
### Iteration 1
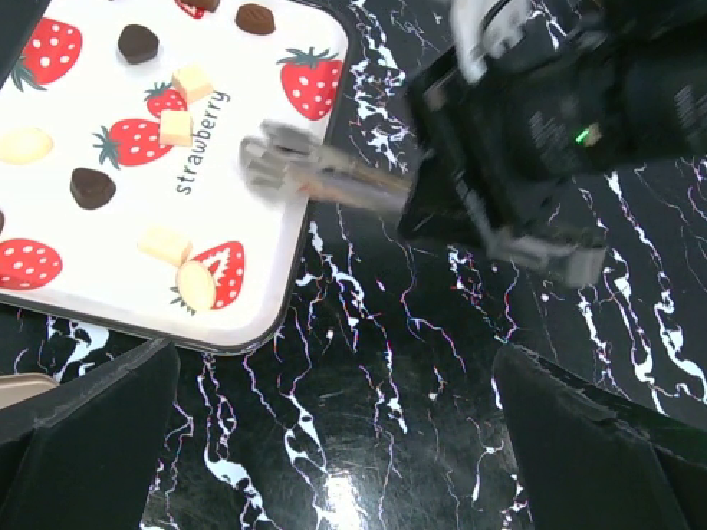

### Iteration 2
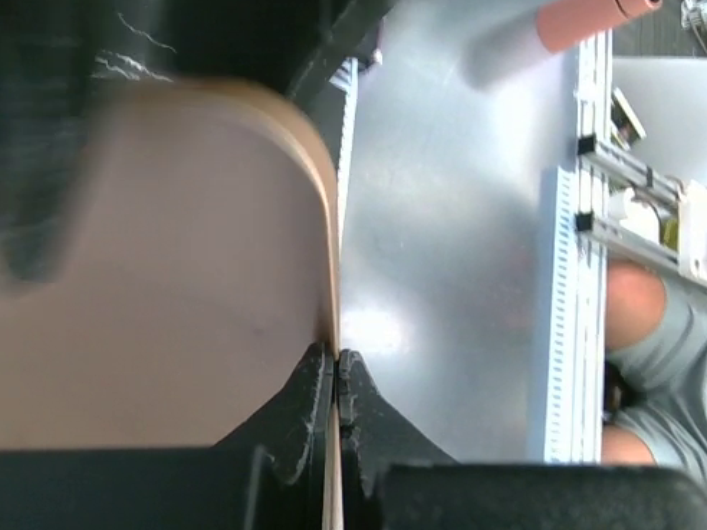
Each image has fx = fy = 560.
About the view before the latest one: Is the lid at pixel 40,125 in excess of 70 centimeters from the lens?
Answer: no
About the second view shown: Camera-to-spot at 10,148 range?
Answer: around 10.2 centimeters
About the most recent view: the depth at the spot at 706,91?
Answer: around 130.0 centimeters
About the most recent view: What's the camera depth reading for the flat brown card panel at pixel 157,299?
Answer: around 14.7 centimeters
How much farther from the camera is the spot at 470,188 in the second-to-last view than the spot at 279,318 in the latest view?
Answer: 13.7 centimeters
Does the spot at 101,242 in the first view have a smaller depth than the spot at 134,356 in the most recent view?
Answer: no
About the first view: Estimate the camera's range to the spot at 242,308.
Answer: around 41.3 centimeters
